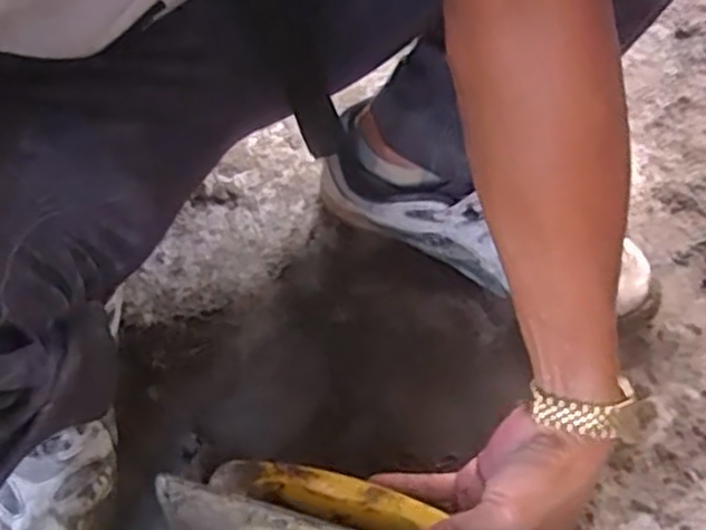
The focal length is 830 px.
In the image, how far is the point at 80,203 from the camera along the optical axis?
337mm

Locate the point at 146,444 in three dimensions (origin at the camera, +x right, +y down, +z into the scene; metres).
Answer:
(-0.152, 0.132, 0.596)

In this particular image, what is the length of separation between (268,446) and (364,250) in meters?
0.176

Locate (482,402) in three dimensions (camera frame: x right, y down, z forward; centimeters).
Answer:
(9.3, 10.0, 60.4)

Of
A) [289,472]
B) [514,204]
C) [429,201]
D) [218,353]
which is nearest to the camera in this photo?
[514,204]

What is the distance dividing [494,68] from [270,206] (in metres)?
0.332

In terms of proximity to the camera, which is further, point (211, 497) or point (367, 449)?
point (367, 449)

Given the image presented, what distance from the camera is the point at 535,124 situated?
0.409 meters

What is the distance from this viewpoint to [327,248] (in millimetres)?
668

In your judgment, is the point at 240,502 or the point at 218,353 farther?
the point at 218,353

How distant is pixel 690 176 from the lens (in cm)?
69.5

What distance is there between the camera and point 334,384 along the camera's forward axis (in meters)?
0.605

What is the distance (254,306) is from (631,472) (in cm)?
30.0

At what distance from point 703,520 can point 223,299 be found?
37.6 cm

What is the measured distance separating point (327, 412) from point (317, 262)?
0.424 ft

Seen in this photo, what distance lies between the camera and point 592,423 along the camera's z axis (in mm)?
462

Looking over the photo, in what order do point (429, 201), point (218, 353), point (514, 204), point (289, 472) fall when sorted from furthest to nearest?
point (218, 353) → point (429, 201) → point (289, 472) → point (514, 204)

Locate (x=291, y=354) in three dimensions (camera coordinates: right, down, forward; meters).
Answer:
(-0.047, 0.068, 0.627)

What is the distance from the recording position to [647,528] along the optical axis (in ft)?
1.820

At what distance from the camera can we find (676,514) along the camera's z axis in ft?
1.841

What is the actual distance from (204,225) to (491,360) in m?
0.260

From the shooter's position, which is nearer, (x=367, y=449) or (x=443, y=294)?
(x=367, y=449)

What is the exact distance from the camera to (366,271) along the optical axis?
653 mm
